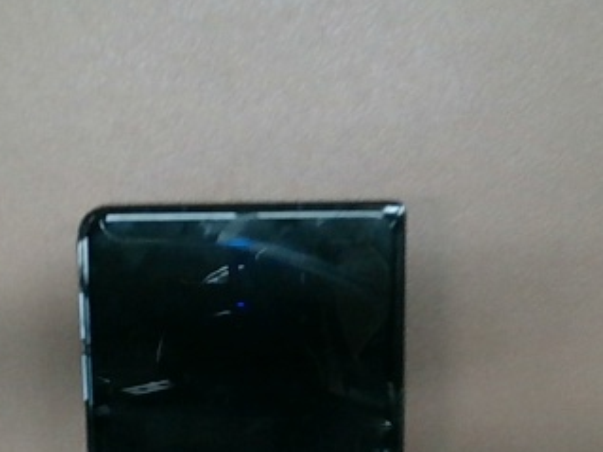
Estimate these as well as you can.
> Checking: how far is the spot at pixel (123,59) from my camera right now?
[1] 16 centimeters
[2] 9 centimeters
1
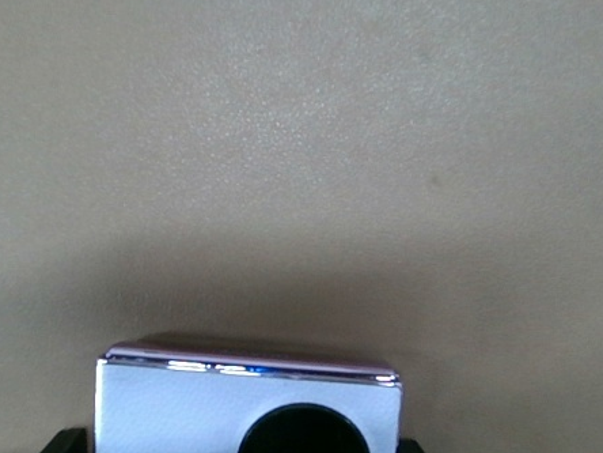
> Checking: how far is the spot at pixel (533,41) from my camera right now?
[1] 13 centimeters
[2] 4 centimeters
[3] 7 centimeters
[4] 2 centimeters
1
